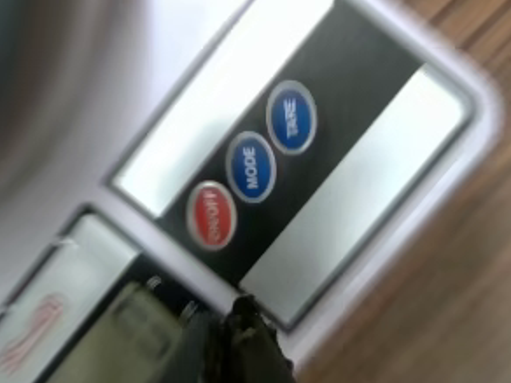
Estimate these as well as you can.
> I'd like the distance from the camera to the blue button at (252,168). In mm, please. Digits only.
128
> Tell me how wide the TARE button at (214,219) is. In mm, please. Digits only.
11
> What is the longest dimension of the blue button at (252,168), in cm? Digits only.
1.6
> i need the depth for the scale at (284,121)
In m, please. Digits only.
0.127
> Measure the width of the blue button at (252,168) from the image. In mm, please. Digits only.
11
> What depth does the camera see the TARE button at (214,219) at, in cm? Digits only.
13.0
